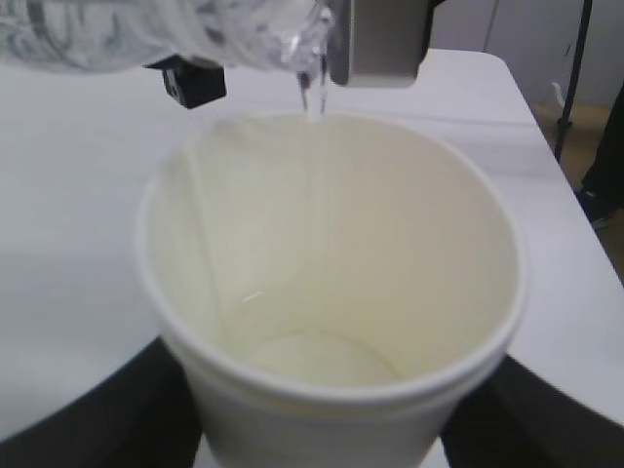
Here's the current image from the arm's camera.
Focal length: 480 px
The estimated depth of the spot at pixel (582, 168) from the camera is 160cm.
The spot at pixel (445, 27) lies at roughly 164cm from the camera.
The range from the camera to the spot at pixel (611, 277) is 26cm.
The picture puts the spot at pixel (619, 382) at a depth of 21cm.
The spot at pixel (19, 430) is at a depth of 18cm.
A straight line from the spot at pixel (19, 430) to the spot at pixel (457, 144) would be 32cm long.
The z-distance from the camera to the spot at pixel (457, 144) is 36cm.
